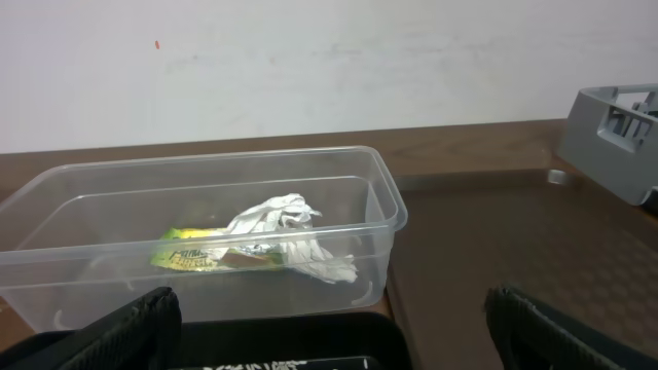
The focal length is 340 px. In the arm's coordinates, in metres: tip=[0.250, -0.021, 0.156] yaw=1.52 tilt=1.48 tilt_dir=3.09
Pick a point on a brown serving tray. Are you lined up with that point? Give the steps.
Brown serving tray: at (531, 229)
Where the gripper would land if lowered straight down: below the picture
Gap right in the picture ≈ 0.227 m
Gap up in the picture ≈ 0.232 m
Picture right, in the arm's axes = (cos(yaw), sin(yaw)) = (cos(1.52), sin(1.52)) = (0.051, 0.999)
Picture up, in the arm's axes = (-sin(yaw), cos(yaw)) = (-0.999, 0.051)
Move = gap right * picture right + gap up * picture up = 0.227 * (0.051, 0.999) + 0.232 * (-0.999, 0.051) = (-0.220, 0.239) m
New position = tip + move = (0.250, -0.021) + (-0.220, 0.239) = (0.030, 0.218) m
Length of the move = sqrt((-0.220)^2 + 0.239^2) = 0.325 m
Lined up (within 0.02 m)? 0.325 >= 0.02, so no
